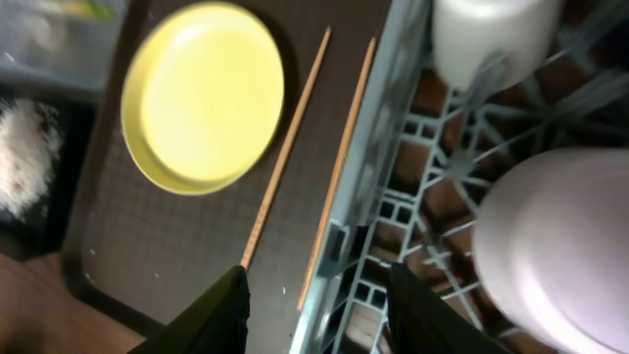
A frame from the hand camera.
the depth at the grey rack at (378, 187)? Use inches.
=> ~8.9 inches
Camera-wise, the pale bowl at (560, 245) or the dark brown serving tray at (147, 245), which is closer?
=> the pale bowl
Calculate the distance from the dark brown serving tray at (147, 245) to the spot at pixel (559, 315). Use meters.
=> ~0.344 meters
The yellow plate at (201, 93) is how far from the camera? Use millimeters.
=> ~327 millimeters
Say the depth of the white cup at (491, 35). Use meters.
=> ~0.155 meters
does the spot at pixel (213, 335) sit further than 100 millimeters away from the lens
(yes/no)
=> no
